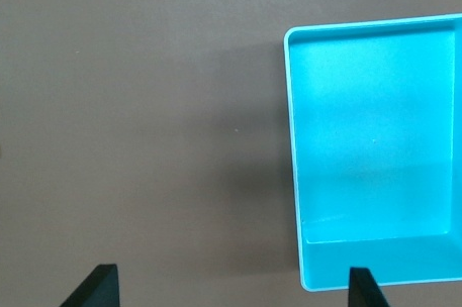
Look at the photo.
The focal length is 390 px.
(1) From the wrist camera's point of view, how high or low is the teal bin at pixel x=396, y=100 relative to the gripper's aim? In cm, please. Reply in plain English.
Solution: Around 6 cm up, I think.
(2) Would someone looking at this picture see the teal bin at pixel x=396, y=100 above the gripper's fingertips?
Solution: Yes.
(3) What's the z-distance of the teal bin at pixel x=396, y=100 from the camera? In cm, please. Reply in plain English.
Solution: Maybe 53 cm.
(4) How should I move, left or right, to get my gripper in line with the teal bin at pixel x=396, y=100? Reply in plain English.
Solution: For the teal bin at pixel x=396, y=100, it's right.
